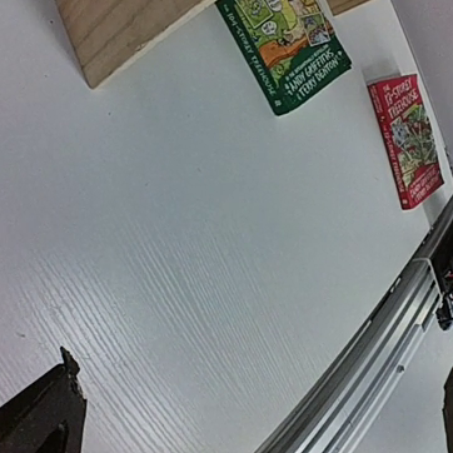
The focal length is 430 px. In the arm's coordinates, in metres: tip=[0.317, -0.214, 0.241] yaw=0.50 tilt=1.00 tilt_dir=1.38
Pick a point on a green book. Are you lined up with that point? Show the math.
Green book: at (283, 33)
Where the gripper would land if lowered vertically: (30, 313)
Gap right in the image ≈ 0.220 m
Gap up in the image ≈ 0.296 m
Image right, in the arm's axes = (cos(yaw), sin(yaw)) = (cos(0.50), sin(0.50)) = (0.878, 0.479)
Image up, in the arm's axes = (-sin(yaw), cos(yaw)) = (-0.479, 0.878)
Move = gap right · image right + gap up · image up = 0.220 · (0.878, 0.479) + 0.296 · (-0.479, 0.878) = (0.051, 0.365) m
Goal = tip + move = (0.317, -0.214) + (0.051, 0.365) = (0.368, 0.151) m
Length of the move = √(0.051² + 0.365²) = 0.369 m
Lined up (within 0.02 m)? 0.369 ≥ 0.02, so no
